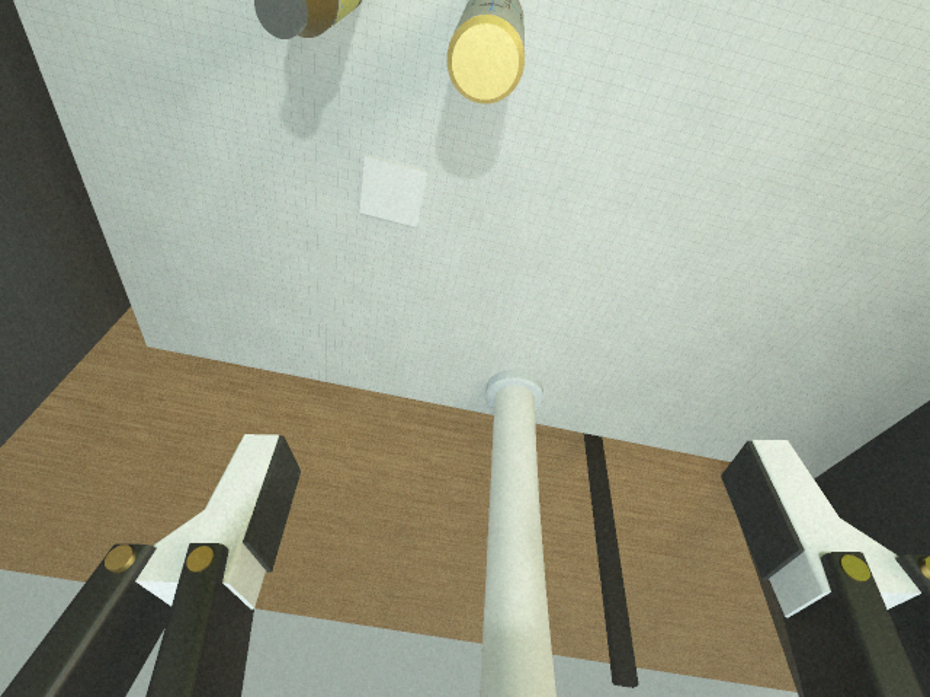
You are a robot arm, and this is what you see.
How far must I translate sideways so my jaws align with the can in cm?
Left: 0.1 cm
